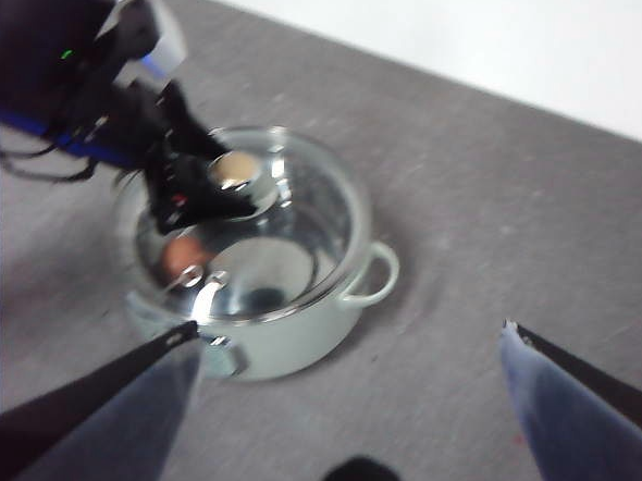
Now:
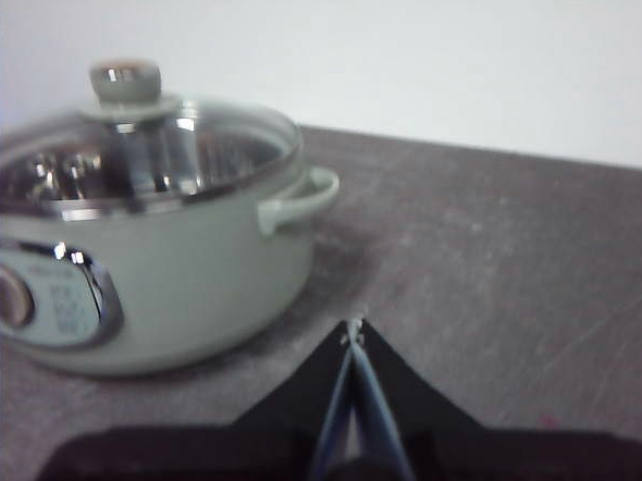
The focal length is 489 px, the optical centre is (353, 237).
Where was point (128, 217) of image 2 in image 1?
[258, 324]
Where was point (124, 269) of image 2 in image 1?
[253, 347]
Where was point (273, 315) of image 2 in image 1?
[342, 340]
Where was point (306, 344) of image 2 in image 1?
[362, 353]
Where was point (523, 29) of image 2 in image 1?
[598, 5]
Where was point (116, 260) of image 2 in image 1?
[248, 344]
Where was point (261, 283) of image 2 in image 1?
[336, 331]
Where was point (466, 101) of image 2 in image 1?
[525, 60]
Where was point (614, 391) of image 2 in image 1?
hidden
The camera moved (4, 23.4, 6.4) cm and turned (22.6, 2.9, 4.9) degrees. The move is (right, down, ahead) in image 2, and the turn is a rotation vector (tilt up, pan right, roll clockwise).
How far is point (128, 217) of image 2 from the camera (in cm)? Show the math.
Same point in image 1: (258, 324)
Lens distortion: small
Without the rotation = (258, 324) rotated by (-22.6, -2.9, -4.9) degrees = (231, 565)
Disparity in y = 565 - 217 = 348 px
Pixels from centre = 565 - 237 = 328 px
Depth = (focal length * move down - pixels from centre * move ahead) / disparity = (489 * 23.4 - 328 * 6.4) / 348 = (11442.6 - 2099.2) / 348 = 9343.4 / 348 = 26.8 cm
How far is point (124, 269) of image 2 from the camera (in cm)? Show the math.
Same point in image 1: (253, 347)
Lens distortion: small
Without the rotation = (253, 347) rotated by (-22.6, -2.9, -4.9) degrees = (225, 598)
Disparity in y = 598 - 269 = 329 px
Pixels from centre = 598 - 237 = 361 px
Depth = (focal length * move down - pixels from centre * move ahead) / disparity = (489 * 23.4 - 361 * 6.4) / 329 = (11442.6 - 2310.4) / 329 = 9132.2 / 329 = 27.8 cm
